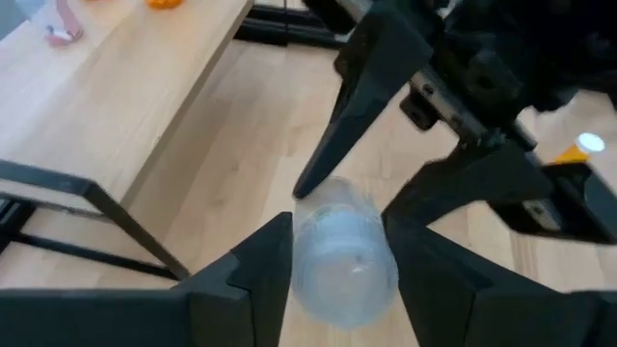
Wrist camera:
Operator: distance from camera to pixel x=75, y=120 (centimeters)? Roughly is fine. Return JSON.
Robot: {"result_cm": 23}
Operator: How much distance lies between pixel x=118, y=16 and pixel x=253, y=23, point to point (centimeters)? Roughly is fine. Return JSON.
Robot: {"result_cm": 26}
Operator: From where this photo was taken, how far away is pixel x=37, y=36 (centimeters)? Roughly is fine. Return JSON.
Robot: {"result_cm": 29}
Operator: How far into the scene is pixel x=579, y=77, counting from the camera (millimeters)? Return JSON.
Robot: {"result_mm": 118}
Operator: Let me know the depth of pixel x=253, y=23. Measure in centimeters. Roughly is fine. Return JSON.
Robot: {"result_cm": 53}
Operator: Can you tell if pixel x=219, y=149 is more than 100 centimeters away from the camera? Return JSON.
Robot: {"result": false}
